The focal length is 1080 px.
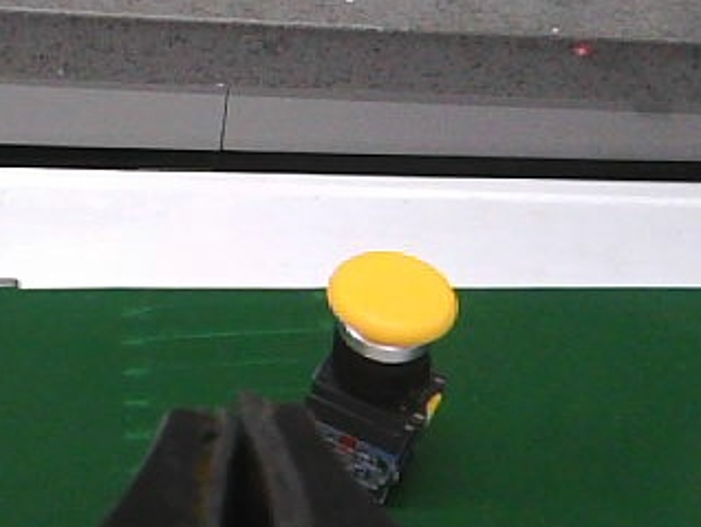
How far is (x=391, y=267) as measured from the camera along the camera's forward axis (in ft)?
1.051

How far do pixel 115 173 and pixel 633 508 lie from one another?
1.115 ft

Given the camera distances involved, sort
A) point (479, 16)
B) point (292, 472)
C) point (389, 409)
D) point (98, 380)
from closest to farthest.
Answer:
point (292, 472), point (389, 409), point (98, 380), point (479, 16)

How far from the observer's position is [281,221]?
0.581 m

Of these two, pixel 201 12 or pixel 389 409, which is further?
pixel 201 12

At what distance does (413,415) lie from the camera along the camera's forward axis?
328mm

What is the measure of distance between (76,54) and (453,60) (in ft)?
0.656

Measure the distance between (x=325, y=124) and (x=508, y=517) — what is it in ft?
0.996

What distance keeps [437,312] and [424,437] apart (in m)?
0.084

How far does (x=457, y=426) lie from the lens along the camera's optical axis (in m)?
0.388

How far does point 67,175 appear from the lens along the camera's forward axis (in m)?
0.584

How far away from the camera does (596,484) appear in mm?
377

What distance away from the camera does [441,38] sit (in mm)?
575

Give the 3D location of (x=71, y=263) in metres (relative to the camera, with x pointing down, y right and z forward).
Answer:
(0.000, -0.139, 0.528)

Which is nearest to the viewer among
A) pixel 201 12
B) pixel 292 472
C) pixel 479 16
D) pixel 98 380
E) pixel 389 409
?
pixel 292 472

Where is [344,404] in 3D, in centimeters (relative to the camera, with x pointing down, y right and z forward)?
(4.2, -0.2, 32.9)

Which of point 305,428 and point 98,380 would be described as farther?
point 98,380

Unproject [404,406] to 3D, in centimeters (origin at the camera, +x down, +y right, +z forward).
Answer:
(4.3, 1.6, 32.8)

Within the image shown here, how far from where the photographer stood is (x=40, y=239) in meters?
0.537

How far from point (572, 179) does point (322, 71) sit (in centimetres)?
17.2

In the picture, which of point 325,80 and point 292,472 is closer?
point 292,472

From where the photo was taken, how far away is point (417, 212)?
60.7cm

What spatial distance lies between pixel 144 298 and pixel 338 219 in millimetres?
195
